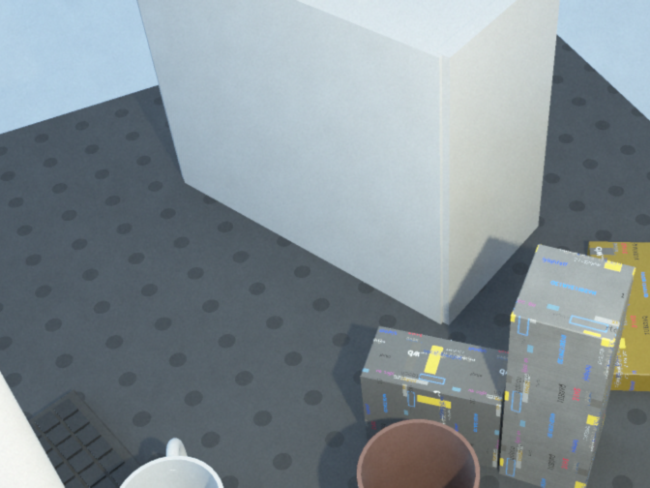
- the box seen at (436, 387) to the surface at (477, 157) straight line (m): 0.199
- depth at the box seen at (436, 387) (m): 0.783
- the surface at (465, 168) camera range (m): 0.825
